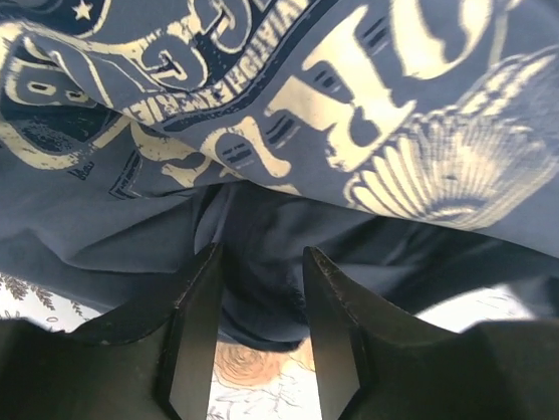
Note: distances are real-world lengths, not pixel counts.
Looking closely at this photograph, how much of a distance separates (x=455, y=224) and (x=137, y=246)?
12.6cm

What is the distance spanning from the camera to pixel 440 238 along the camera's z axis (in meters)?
0.175

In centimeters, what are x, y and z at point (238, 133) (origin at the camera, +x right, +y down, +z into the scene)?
(-1.3, -2.3, 11.9)

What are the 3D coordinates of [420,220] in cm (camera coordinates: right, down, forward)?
(4.7, 0.4, 13.5)

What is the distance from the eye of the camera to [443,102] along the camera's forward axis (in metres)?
0.120

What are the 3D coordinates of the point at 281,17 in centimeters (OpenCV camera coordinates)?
(0.0, -5.1, 10.4)

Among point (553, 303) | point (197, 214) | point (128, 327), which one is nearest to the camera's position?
point (128, 327)

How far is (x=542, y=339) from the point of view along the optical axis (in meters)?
0.034

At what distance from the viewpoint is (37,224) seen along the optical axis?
6.03 inches

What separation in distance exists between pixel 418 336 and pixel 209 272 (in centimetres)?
6.7

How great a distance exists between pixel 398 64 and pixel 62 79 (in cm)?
10.0

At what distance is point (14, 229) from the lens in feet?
0.510

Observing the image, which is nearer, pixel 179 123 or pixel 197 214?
pixel 179 123

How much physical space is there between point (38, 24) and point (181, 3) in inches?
1.65

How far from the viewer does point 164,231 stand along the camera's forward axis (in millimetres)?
169

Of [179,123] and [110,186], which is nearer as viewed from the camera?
[179,123]

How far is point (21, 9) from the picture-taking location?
4.27 inches

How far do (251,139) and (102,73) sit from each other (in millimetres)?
47

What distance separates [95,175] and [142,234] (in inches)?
1.21

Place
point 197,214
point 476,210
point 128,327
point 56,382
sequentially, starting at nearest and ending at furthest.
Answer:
point 56,382
point 128,327
point 476,210
point 197,214

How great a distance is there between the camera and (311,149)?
0.120 meters

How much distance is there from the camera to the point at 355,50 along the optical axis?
10.8 centimetres

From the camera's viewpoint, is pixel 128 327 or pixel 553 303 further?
pixel 553 303
